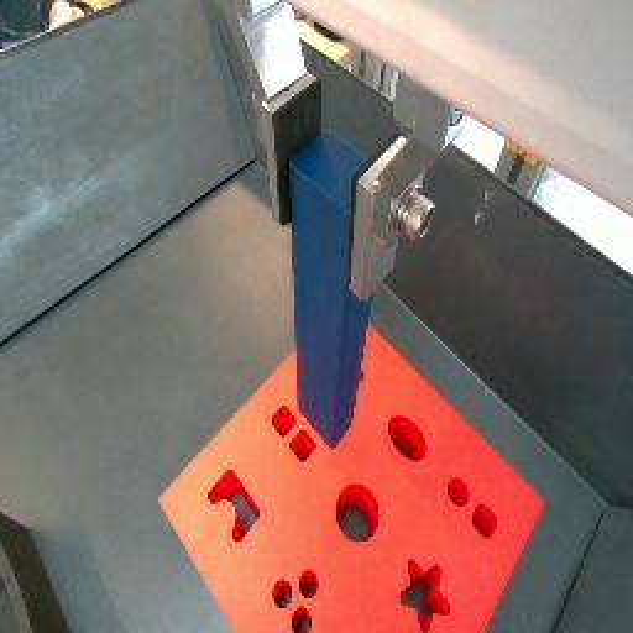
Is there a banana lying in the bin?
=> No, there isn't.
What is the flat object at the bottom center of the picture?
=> It is a red board with variously shaped holes cut into it.
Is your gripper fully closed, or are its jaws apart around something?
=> The jaws are apart, closed onto a blue bar held between them.
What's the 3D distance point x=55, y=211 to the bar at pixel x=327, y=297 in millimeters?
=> 435
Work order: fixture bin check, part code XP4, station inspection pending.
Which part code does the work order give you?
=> The work order gives the part code XP4.
